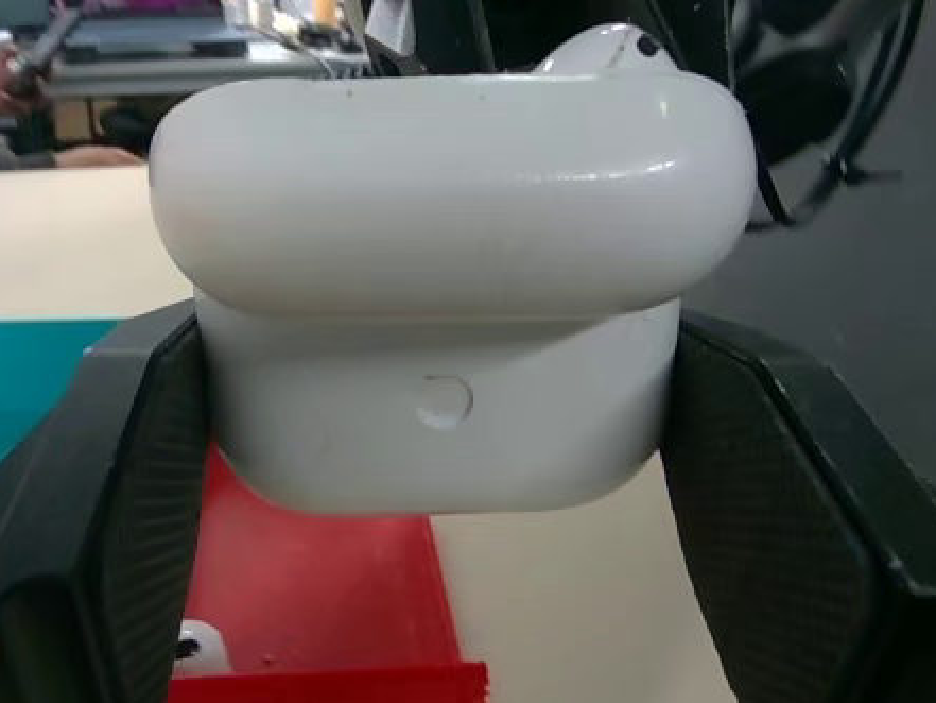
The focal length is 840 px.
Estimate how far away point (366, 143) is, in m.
0.073
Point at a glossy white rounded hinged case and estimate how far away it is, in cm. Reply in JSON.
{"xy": [453, 283], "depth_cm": 7.4}
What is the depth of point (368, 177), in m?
0.072
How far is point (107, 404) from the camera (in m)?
0.073
